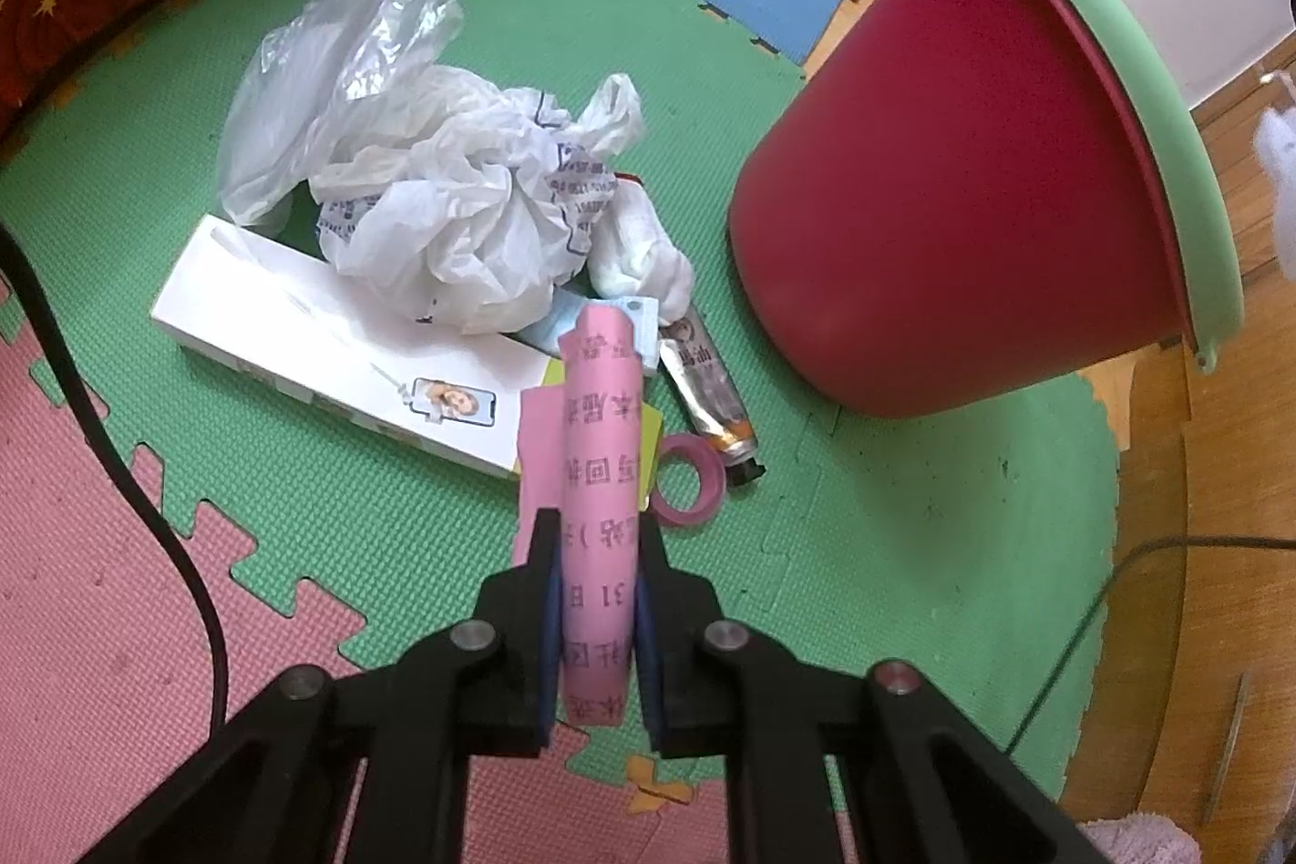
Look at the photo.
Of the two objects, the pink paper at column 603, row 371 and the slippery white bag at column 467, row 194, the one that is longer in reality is the slippery white bag.
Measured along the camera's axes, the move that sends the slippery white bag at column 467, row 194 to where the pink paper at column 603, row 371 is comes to 0.046 m right, 0.065 m down and 0.088 m back.
